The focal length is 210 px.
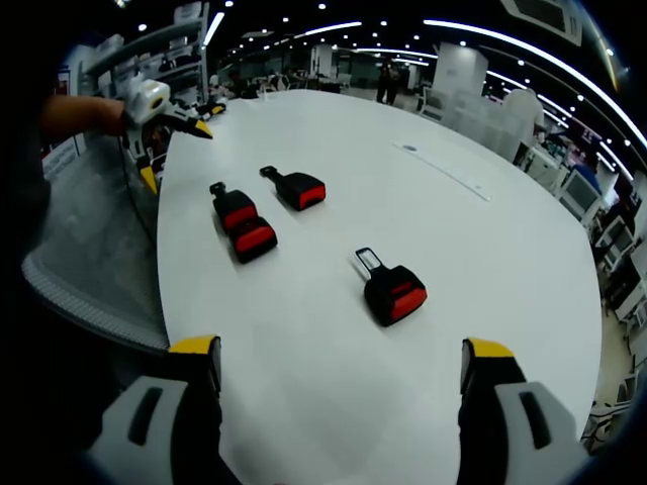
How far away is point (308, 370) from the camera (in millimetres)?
157

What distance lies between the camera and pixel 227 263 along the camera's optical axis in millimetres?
227

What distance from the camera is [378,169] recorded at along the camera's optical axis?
393mm

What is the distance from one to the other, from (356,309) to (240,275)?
128 mm

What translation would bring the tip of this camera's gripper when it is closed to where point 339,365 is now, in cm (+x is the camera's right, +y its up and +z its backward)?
(0.4, -3.7, -3.6)

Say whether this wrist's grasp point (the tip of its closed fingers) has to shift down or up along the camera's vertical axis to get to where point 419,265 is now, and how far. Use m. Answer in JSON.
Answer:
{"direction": "up", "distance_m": 0.041}

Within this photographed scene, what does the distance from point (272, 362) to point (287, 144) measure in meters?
0.466

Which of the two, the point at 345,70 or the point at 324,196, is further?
the point at 345,70

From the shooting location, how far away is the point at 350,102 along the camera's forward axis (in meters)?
0.953

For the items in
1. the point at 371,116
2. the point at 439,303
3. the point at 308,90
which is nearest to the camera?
the point at 439,303

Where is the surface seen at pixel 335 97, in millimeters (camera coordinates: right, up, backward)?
(30, 917, -1075)

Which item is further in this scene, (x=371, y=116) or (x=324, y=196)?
(x=371, y=116)

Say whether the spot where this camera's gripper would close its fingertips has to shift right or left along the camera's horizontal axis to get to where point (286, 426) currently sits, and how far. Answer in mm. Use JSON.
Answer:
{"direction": "left", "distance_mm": 38}

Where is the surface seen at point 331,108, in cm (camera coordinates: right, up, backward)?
(0.4, 61.3, -80.2)

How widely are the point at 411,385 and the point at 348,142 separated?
20.06 inches

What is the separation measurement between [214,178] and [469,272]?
17.91 inches

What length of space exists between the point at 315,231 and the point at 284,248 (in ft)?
0.149

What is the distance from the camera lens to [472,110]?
0.748 meters

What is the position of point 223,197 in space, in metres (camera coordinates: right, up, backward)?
(-0.149, 0.070, -0.269)

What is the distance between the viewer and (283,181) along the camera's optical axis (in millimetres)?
301

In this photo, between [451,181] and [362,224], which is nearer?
[362,224]

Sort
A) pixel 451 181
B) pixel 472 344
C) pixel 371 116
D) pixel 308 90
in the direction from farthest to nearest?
1. pixel 308 90
2. pixel 371 116
3. pixel 451 181
4. pixel 472 344

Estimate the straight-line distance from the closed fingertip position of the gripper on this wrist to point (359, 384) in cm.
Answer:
6.0

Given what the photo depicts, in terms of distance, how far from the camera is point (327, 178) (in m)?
0.357

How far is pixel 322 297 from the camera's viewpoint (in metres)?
0.206

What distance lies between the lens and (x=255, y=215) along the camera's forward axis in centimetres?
25.6

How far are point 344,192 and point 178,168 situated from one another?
418 millimetres
